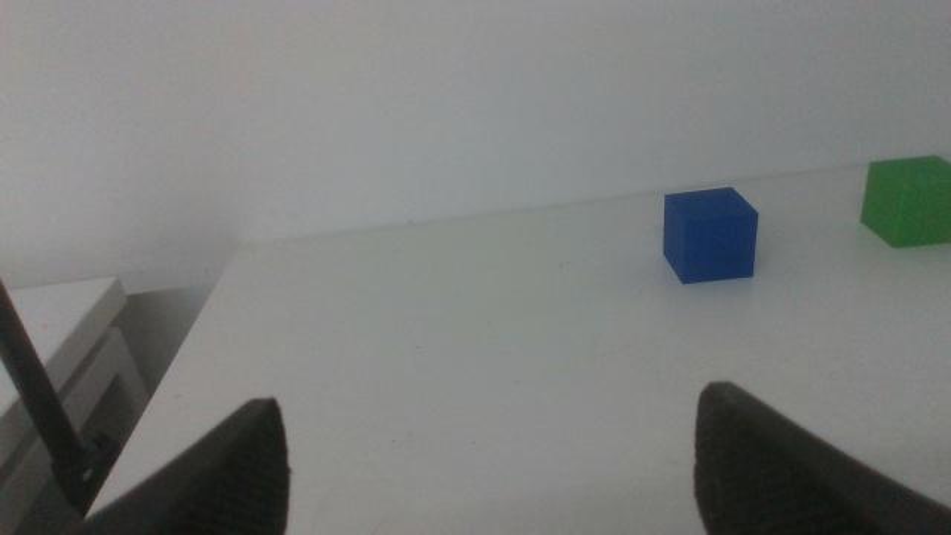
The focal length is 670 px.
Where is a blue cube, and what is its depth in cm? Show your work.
Position in the image: (709, 235)
Opposite edges: (663, 235), (755, 235)
Size in the image = 755 - 663 = 92 px
Real size ≈ 6.7 cm
Depth = focal length * real size / size in the image = 670 * 6.7 / 92 = 48.8 cm
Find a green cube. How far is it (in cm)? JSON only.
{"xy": [908, 201], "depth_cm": 48.8}
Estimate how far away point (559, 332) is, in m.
0.47
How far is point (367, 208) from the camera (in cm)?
65.5
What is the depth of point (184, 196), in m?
0.64
